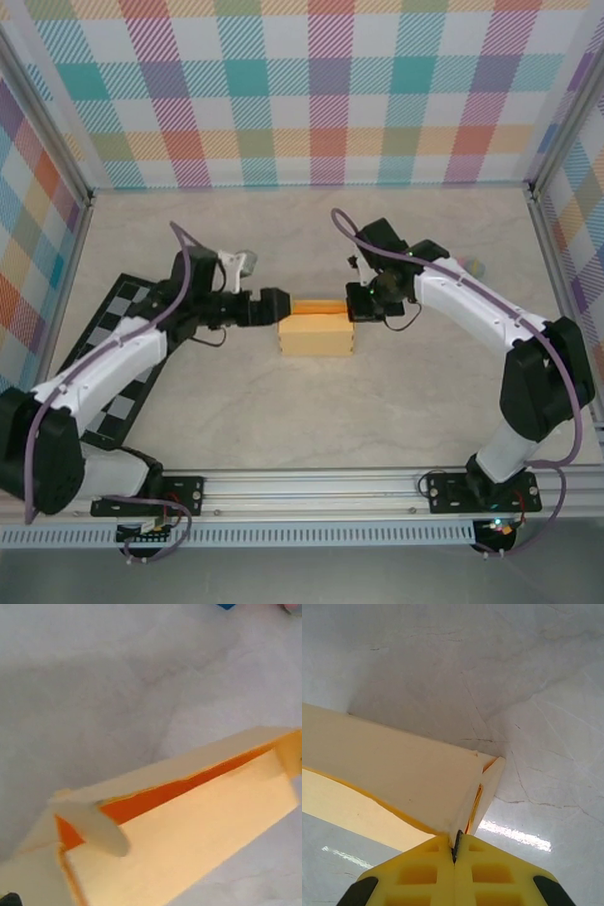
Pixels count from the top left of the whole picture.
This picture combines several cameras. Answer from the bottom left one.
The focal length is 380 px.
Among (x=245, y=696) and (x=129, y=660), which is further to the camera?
(x=245, y=696)

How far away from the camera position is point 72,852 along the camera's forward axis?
0.147m

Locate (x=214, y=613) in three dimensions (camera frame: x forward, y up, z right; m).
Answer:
(0.396, 0.148, 0.067)

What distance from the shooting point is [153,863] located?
0.531 feet

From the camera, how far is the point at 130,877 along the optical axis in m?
0.155

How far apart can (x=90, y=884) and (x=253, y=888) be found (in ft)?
0.730

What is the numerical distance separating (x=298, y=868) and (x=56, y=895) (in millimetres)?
284

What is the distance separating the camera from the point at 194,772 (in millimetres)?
171

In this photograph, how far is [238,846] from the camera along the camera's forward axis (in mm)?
188

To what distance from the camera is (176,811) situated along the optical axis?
174 mm

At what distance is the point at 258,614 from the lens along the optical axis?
0.445 m

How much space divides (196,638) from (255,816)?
0.739ft

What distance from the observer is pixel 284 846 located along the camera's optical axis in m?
0.362

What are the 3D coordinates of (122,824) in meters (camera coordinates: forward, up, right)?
(0.159, -0.029, -0.011)

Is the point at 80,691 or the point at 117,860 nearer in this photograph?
the point at 117,860

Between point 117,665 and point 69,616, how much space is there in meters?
0.048

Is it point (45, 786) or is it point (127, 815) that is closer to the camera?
point (127, 815)

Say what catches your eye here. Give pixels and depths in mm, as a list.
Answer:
- box (175, 830): 171 mm
- table (11, 657): 262 mm
